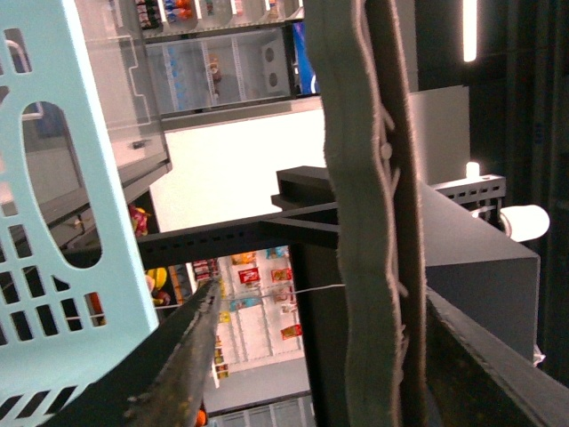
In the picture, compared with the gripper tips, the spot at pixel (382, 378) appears lower.
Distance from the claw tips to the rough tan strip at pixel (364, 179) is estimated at 4.5 cm.
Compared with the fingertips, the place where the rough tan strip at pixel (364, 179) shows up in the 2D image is higher.
